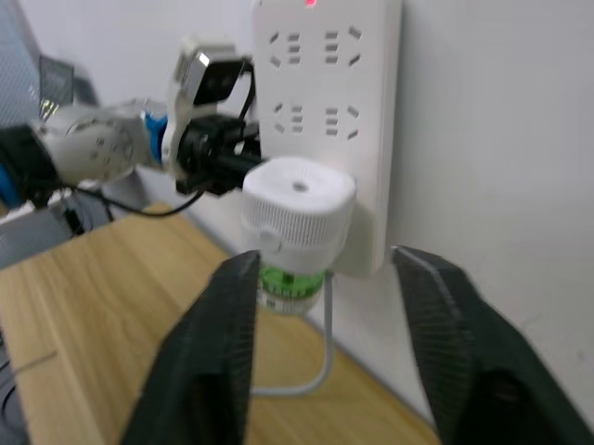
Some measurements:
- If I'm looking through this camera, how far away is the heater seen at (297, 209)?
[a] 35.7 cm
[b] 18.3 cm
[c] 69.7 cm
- b
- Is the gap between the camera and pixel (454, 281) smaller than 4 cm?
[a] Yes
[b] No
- b
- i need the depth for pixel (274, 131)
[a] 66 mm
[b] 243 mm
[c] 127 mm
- b
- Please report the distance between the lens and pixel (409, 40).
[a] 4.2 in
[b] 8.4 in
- b
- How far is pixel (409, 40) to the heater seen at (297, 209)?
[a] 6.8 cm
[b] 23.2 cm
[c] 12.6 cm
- c
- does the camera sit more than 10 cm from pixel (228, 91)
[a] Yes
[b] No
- a
